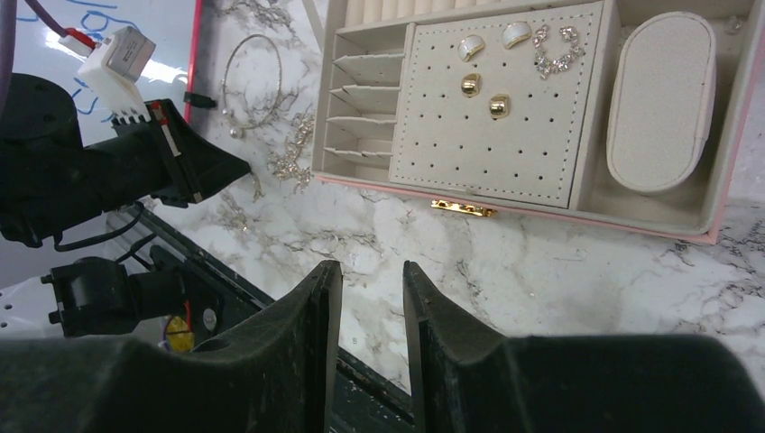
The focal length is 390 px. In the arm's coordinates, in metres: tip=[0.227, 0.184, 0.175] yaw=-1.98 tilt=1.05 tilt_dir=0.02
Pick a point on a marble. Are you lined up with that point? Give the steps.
Marble: pixel (548, 277)
Where the gripper would land if it went straight down: (513, 250)
Gap right in the image ≈ 0.024 m
Gap up in the image ≈ -0.017 m
Image right, in the arm's axes = (cos(yaw), sin(yaw)) = (cos(-1.98), sin(-1.98)) = (-0.398, -0.917)
Image up, in the arm's axes = (-sin(yaw), cos(yaw)) = (0.917, -0.398)
Move = gap right × image right + gap up × image up = 0.024 × (-0.398, -0.917) + (-0.017) × (0.917, -0.398) = (-0.025, -0.015) m
New position = tip + move = (0.227, 0.184) + (-0.025, -0.015) = (0.202, 0.169) m
Length of the move = √((-0.025)² + (-0.015)²) = 0.029 m
Lined up (within 0.02 m)? 0.029 ≥ 0.02, so no
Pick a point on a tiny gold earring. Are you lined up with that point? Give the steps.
Tiny gold earring: pixel (471, 81)
Where the gripper would land if it went straight down: (513, 250)
Gap right in the image ≈ 0.008 m (measured in the arm's xy plane; from this camera angle, the point appears left of the landing spot)
Gap up in the image ≈ 0.095 m
Image right, in the arm's axes = (cos(yaw), sin(yaw)) = (cos(-1.98), sin(-1.98)) = (-0.398, -0.917)
Image up, in the arm's axes = (-sin(yaw), cos(yaw)) = (0.917, -0.398)
Move = gap right × image right + gap up × image up = 0.008 × (-0.398, -0.917) + 0.095 × (0.917, -0.398) = (0.084, -0.045) m
New position = tip + move = (0.227, 0.184) + (0.084, -0.045) = (0.311, 0.139) m
Length of the move = √(0.084² + (-0.045)²) = 0.095 m
Lined up (within 0.02 m)? 0.095 ≥ 0.02, so no
